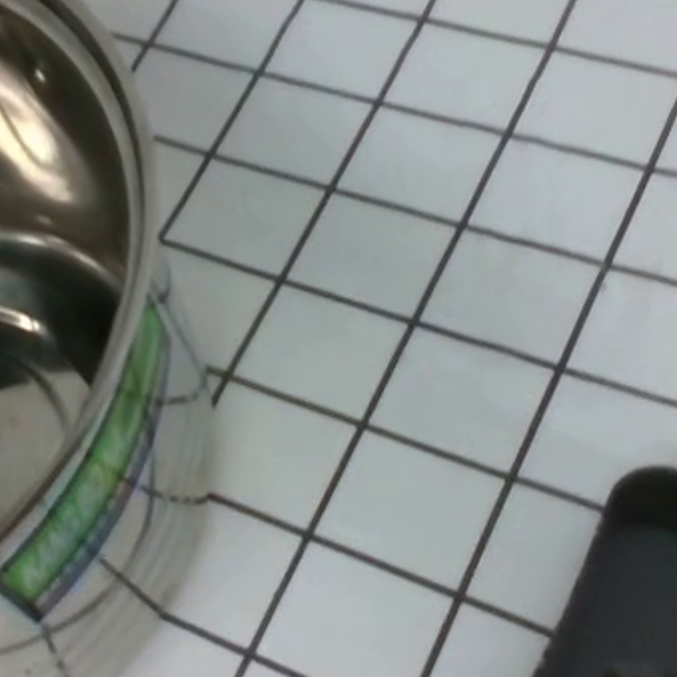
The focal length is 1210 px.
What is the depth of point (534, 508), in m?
0.373
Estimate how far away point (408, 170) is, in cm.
43.7
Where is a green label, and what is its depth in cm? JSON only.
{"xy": [64, 544], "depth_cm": 25.8}
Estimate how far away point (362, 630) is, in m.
0.364
